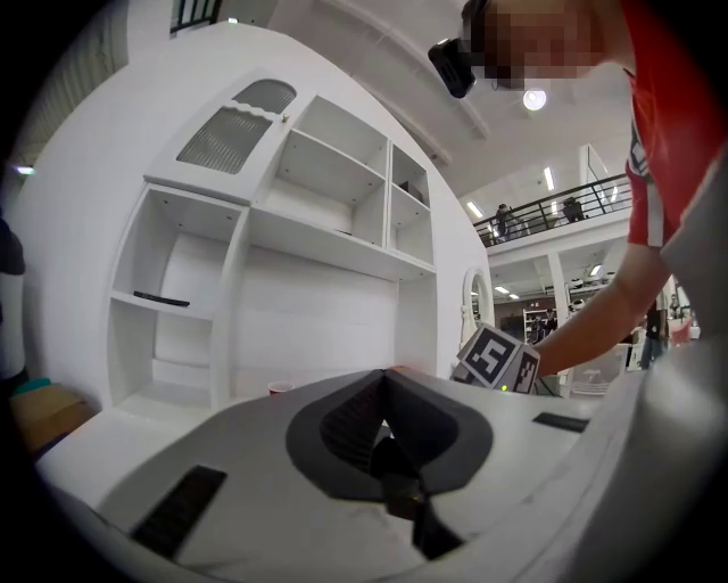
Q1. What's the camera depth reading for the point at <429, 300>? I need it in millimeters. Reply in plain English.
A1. The point at <429, 300> sits 684 mm from the camera.

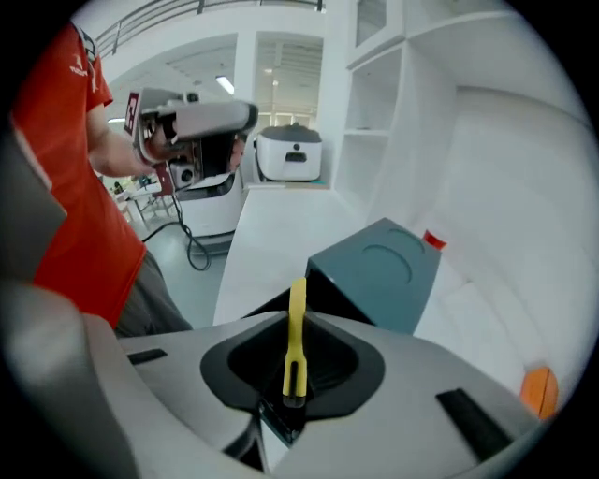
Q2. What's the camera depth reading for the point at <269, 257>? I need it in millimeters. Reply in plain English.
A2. The point at <269, 257> sits 263 mm from the camera.

